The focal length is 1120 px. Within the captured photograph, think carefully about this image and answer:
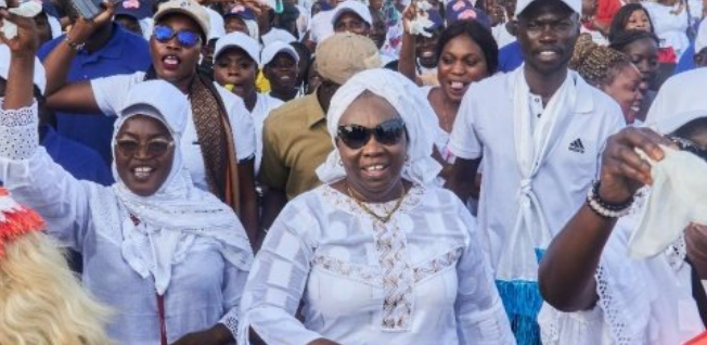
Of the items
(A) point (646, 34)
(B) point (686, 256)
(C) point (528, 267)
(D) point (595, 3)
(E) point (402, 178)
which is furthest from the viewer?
(D) point (595, 3)

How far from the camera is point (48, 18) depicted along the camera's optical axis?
7.65 m

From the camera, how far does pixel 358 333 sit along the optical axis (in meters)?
3.42

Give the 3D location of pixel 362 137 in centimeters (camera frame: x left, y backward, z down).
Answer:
(-3, -358, -11)

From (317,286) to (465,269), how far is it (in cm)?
49

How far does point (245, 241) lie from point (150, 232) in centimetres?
39

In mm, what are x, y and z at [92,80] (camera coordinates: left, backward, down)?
(1178, -5048, -414)

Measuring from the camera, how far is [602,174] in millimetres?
2538

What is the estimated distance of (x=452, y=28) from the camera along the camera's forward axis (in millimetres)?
5828

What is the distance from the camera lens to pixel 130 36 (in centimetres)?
601

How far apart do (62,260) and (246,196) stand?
8.66 feet

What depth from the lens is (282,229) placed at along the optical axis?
3.48m

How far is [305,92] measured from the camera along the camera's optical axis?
8.05 metres

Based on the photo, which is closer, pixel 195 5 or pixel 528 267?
pixel 528 267

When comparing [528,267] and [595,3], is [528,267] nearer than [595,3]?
Yes

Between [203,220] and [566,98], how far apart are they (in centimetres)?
161

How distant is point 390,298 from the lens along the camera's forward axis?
340cm

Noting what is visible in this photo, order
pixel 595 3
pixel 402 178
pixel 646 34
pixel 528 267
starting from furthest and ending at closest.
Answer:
pixel 595 3
pixel 646 34
pixel 528 267
pixel 402 178

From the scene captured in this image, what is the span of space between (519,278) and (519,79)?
83 cm

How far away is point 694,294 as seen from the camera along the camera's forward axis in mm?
2936

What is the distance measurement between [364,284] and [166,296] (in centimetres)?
77

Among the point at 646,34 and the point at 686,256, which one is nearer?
the point at 686,256

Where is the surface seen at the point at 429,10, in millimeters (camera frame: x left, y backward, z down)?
(-513, -7519, -1088)
